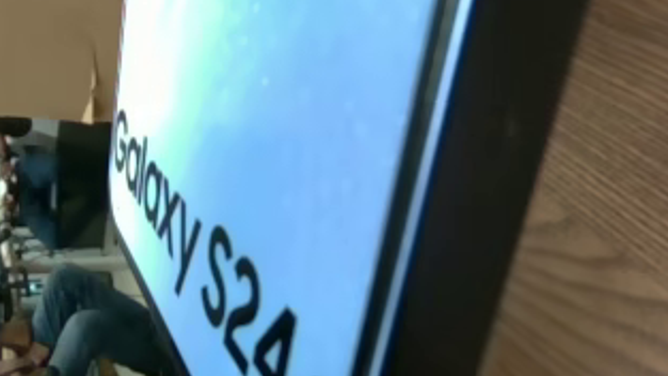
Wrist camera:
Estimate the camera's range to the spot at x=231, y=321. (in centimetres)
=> Around 5.8 cm.
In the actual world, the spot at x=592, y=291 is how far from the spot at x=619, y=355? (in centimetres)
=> Around 3.0 cm.
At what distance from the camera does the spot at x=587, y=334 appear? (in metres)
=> Around 0.343 m.
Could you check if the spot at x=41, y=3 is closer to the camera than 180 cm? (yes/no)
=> Yes.
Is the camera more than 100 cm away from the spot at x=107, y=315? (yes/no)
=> Yes.
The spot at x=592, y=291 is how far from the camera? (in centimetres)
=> Around 34.2 cm.
